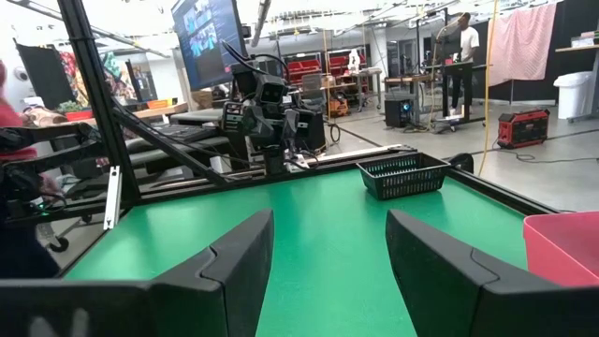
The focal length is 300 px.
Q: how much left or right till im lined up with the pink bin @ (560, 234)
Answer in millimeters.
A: 278 millimeters right
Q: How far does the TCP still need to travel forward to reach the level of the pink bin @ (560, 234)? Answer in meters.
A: 0.193 meters
